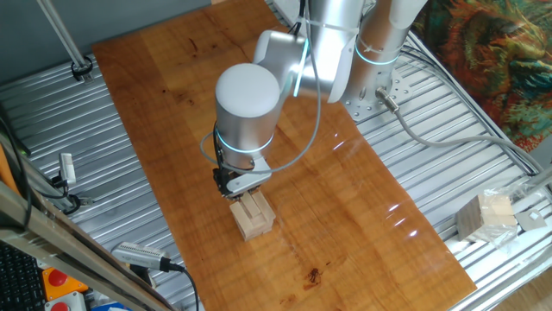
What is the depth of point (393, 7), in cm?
89.9
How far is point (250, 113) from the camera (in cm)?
55.7
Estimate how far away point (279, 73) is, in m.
0.564
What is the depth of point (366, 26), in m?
1.020
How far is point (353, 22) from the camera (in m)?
0.624
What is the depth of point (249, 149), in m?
0.651
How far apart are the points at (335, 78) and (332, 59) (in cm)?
3.1
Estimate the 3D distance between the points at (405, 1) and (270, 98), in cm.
51.0
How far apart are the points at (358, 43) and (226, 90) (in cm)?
66.0
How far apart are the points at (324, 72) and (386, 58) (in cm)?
48.4
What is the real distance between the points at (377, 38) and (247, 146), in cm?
55.1
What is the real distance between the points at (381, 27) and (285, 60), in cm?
45.8
